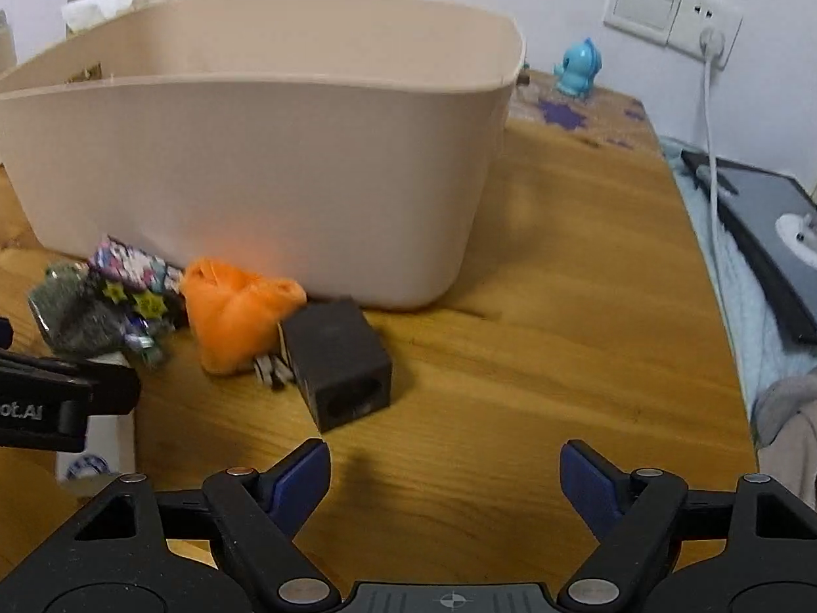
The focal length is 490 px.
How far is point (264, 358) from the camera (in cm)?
20.2
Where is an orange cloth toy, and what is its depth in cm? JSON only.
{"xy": [232, 314], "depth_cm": 19.1}
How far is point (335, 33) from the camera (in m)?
0.301
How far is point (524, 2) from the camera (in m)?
0.511
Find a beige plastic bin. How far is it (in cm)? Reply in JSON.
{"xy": [259, 149], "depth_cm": 16.4}
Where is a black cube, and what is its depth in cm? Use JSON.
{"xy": [340, 361], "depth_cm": 18.1}
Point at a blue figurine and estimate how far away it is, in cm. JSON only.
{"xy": [576, 71], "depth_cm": 49.7}
